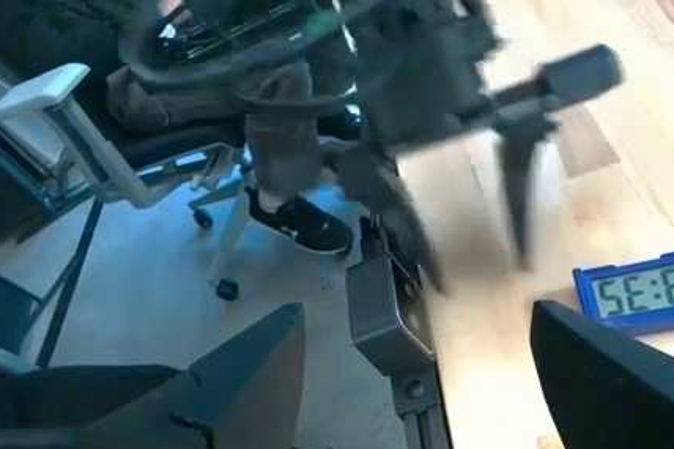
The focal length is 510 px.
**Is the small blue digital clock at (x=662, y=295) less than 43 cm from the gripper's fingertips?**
Yep

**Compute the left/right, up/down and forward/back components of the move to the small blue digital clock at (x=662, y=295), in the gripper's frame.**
Right: 11.9 cm, then down: 5.3 cm, then forward: 11.3 cm

